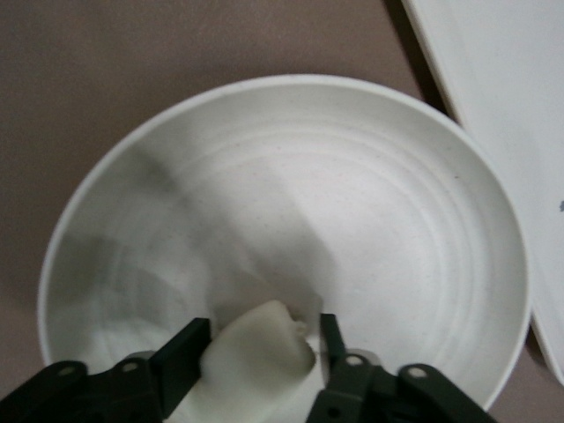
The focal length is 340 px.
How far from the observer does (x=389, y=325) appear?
16.7cm

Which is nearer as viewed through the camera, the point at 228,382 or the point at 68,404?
the point at 68,404

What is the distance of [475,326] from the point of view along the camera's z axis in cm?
15.9

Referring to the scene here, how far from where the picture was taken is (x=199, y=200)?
5.59 inches

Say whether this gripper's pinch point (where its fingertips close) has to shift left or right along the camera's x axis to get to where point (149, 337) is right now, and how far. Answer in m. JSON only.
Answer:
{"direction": "left", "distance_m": 0.052}

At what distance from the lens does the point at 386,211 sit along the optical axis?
0.150 metres

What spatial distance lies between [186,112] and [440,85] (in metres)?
0.101

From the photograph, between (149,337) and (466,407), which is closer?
(466,407)

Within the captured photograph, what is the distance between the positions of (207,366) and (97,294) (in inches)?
2.18

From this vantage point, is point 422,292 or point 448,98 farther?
point 422,292

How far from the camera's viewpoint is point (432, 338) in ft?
0.551

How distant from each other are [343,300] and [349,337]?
0.069 feet

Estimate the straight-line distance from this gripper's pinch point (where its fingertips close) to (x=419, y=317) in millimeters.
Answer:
77

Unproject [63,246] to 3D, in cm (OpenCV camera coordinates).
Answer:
(-8.4, 1.2, 13.0)

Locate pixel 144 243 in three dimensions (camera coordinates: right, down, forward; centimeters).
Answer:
(-5.9, 1.2, 14.4)

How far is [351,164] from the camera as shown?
5.59 inches

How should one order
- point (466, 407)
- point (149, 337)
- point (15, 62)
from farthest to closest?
point (149, 337)
point (15, 62)
point (466, 407)

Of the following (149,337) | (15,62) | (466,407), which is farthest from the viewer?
(149,337)

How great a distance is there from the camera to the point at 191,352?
0.134 meters

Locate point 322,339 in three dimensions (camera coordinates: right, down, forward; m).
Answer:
(0.016, 0.053, 0.146)

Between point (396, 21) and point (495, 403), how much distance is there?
20.7 centimetres

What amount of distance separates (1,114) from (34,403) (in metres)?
0.101

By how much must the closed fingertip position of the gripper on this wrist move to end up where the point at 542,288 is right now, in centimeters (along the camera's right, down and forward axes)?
(14.1, -2.5, 0.7)

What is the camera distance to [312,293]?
15.9 centimetres

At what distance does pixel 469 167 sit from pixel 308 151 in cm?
6.4

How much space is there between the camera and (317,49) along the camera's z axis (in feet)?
0.430
